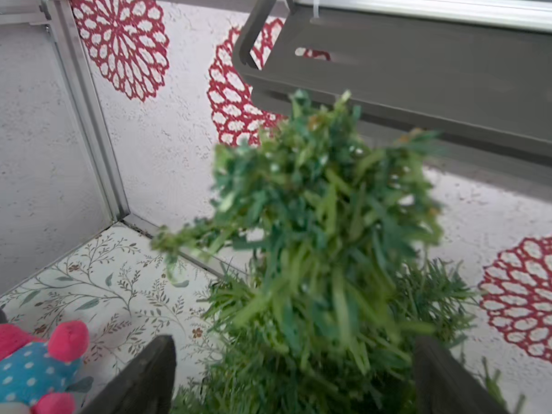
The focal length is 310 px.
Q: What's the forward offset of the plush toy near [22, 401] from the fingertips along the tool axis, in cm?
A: Approximately 12.2cm.
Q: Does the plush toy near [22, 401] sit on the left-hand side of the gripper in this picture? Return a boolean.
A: True
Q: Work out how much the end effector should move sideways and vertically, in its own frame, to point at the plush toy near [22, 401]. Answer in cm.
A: Left 28.2cm and down 24.4cm.
